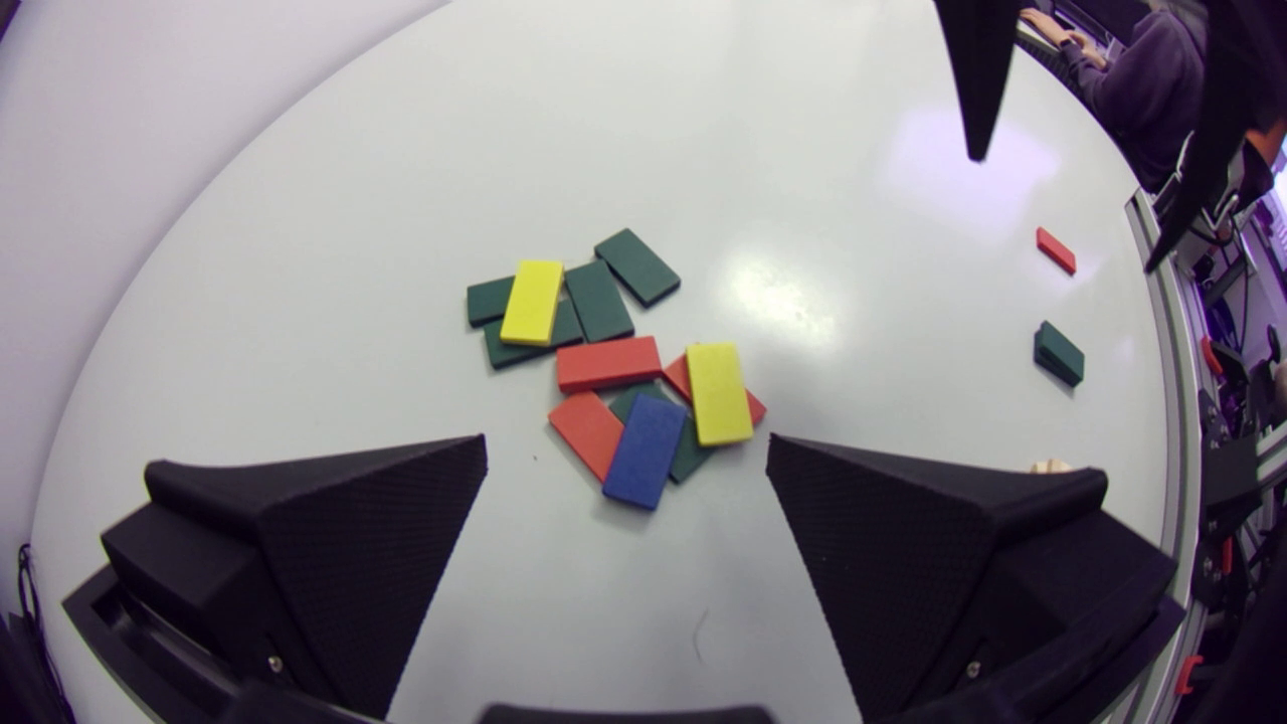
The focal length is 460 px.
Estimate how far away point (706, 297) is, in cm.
21.1
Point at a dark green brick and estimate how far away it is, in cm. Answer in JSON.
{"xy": [507, 355], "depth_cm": 19.5}
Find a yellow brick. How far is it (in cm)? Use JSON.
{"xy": [721, 410], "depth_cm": 17.2}
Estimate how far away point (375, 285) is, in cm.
22.4
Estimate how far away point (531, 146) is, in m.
0.273
